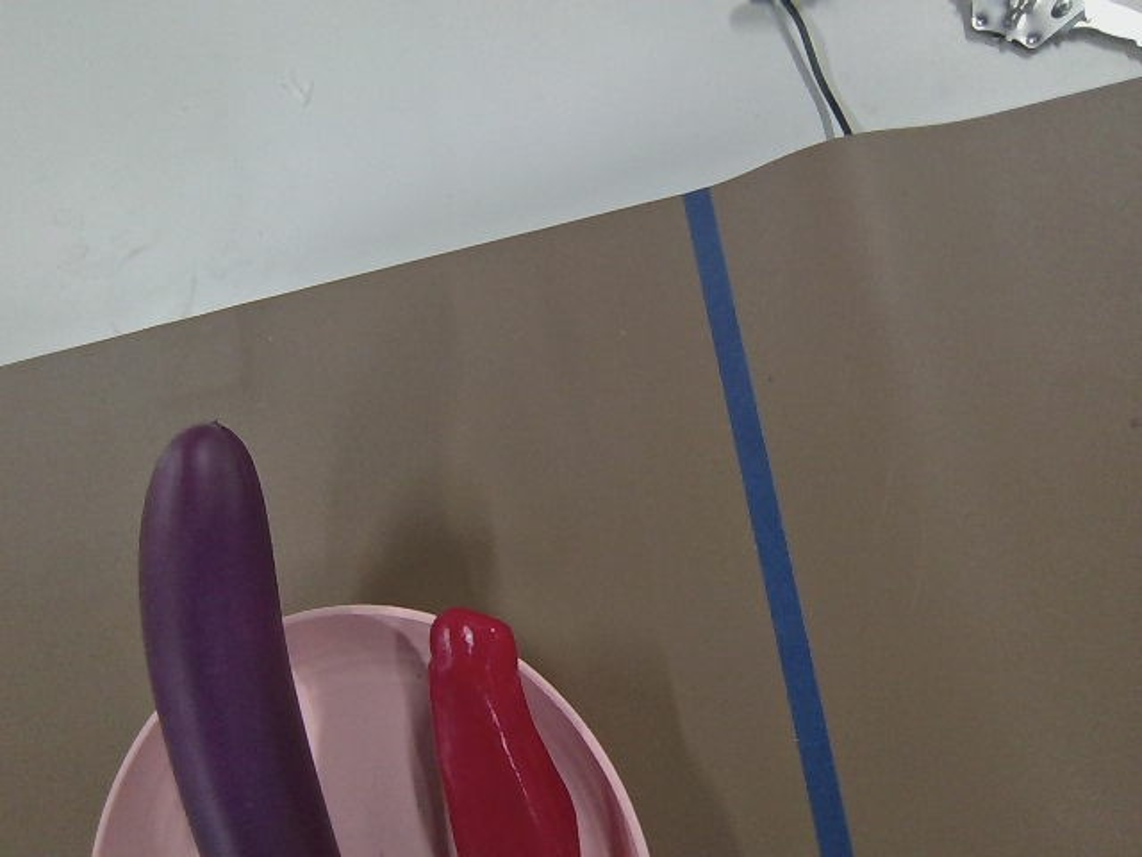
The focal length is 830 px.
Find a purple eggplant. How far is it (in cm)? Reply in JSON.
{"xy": [225, 643], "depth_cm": 24.9}
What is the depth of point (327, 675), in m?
0.30
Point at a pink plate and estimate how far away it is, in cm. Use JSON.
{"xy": [384, 732], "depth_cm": 29.8}
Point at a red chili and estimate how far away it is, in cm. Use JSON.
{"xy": [500, 750], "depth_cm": 24.9}
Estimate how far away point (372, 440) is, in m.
0.33
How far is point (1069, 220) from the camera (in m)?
0.28
